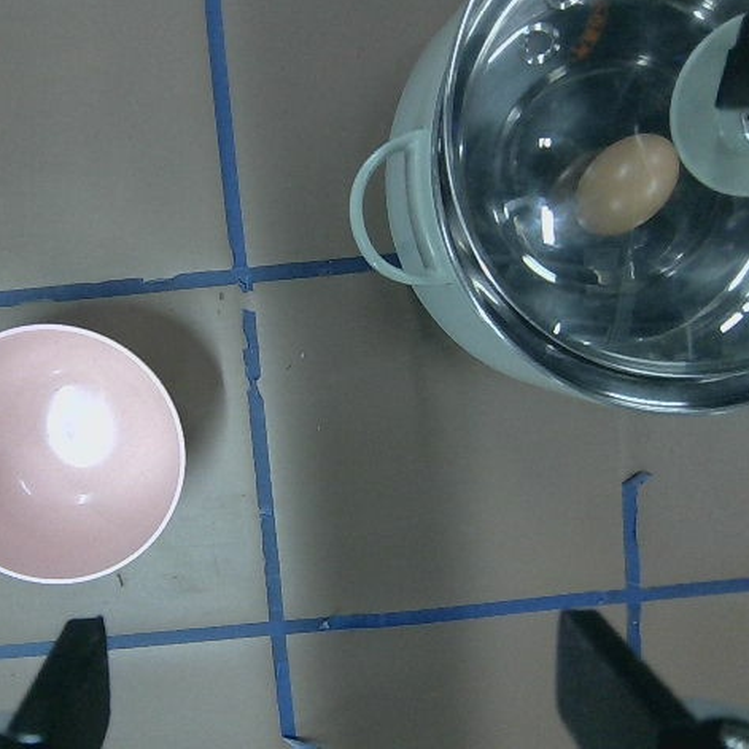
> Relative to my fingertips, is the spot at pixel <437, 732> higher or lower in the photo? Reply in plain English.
In the photo, the spot at pixel <437, 732> appears lower than the fingertips.
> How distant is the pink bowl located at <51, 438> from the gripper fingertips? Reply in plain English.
The gap from the gripper tips to the pink bowl is around 34.4 cm.
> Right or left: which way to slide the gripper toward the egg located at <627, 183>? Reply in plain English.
Measured against the claw, the egg located at <627, 183> lies right.
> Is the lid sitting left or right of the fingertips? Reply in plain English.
The lid is positioned to the gripper's right.
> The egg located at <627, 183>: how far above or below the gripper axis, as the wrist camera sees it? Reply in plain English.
The vertical component of the egg located at <627, 183>'s offset from the gripper axis, in the wrist image, is 12.8 cm up.
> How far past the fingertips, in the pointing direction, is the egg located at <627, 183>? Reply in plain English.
Moving straight along its axis, the tool tip reaches the level of the egg located at <627, 183> after 24.1 cm.
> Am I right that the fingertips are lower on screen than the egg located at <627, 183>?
Yes.
